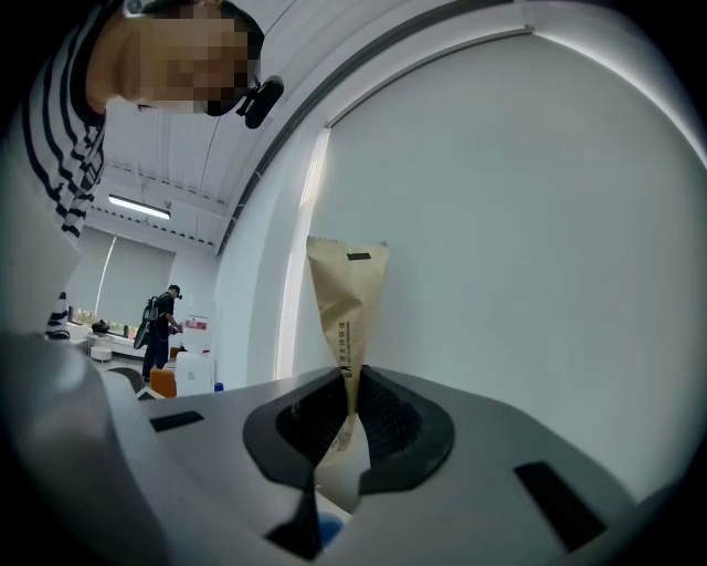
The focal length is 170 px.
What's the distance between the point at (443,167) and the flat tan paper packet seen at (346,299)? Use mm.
442mm
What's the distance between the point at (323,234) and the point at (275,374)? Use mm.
541mm
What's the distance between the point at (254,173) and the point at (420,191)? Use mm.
1855mm
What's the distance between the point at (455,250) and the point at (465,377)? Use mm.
228mm
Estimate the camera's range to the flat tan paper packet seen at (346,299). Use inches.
3.6in
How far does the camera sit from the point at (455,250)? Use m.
0.288m
